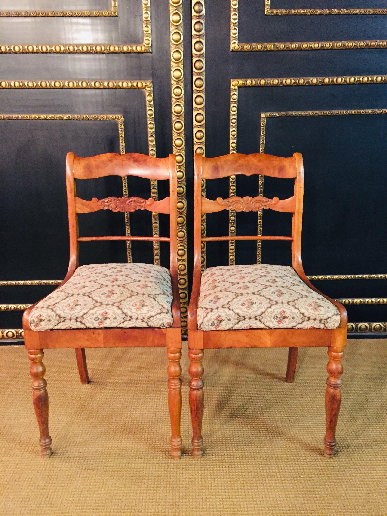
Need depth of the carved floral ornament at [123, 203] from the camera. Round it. 190 centimetres
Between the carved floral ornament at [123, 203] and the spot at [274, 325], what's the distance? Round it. 68 centimetres
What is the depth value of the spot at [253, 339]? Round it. 160 centimetres
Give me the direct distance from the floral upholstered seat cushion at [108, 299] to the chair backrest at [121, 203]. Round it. 42 centimetres
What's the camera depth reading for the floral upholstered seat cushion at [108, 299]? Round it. 161 centimetres
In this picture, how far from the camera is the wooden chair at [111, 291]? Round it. 165 centimetres
